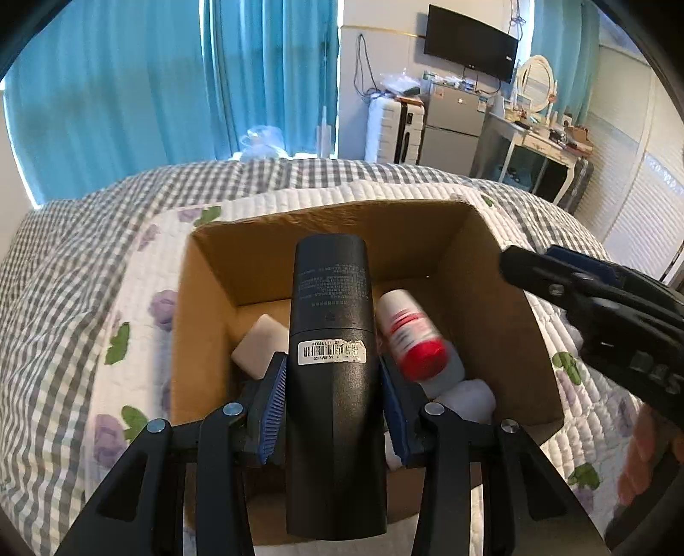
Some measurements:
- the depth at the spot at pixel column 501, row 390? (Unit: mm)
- about 165 millimetres
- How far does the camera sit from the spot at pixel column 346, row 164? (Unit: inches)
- about 15.0 inches
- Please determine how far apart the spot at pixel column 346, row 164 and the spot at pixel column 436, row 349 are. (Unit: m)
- about 0.318 metres
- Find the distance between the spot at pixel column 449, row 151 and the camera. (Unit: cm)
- about 140.8 centimetres
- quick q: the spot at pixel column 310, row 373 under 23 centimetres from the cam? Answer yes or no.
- yes
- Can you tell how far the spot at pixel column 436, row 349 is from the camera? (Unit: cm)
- about 18.3 centimetres
